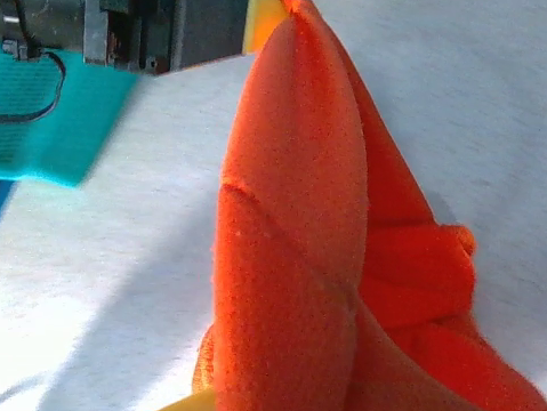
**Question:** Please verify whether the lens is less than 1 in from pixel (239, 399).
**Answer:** No.

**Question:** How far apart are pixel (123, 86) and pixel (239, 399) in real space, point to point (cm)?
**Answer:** 71.9 cm.

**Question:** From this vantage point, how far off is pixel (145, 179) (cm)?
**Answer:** 61.0 cm.

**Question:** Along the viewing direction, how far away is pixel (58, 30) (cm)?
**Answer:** 20.0 cm.

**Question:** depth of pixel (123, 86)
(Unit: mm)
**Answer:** 715 mm.

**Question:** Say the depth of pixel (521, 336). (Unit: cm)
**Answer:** 35.4 cm.

